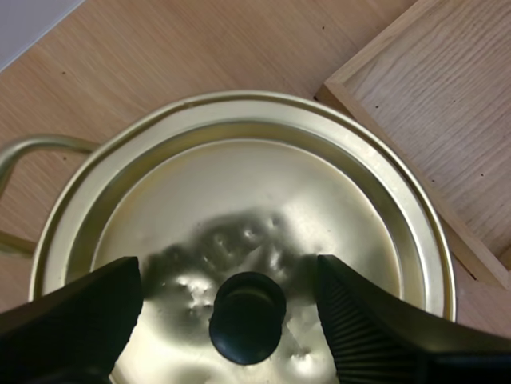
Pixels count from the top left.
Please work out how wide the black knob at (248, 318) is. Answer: 2.2 cm
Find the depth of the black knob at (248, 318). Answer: 9.8 cm
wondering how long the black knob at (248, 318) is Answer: 3.3 cm
